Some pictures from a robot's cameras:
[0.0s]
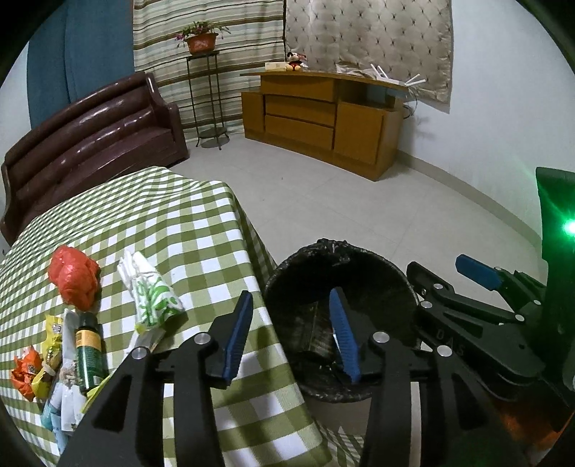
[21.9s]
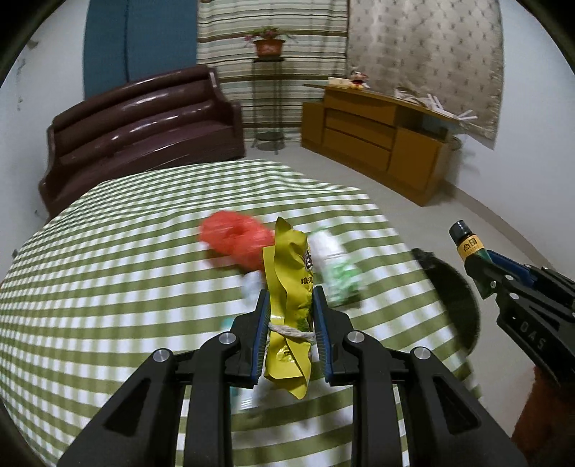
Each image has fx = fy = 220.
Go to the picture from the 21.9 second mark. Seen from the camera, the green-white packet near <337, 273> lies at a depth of 18.2 cm.
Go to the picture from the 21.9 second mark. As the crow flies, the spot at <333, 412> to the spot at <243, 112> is 232.5 cm.
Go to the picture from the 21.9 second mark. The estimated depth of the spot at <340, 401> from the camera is 12.2 cm.
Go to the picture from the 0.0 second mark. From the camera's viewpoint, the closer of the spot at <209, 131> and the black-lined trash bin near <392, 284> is the black-lined trash bin near <392, 284>.
